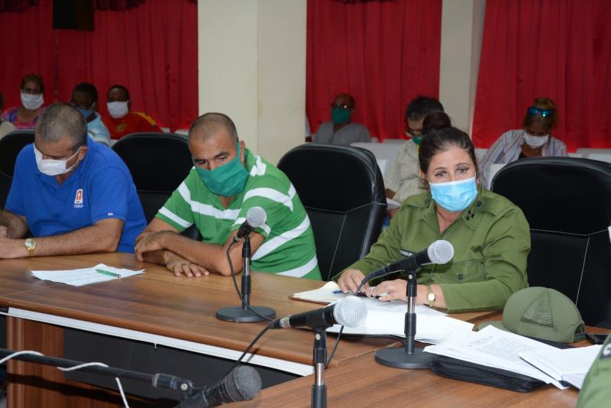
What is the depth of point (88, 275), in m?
2.387
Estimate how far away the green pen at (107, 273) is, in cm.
243.9
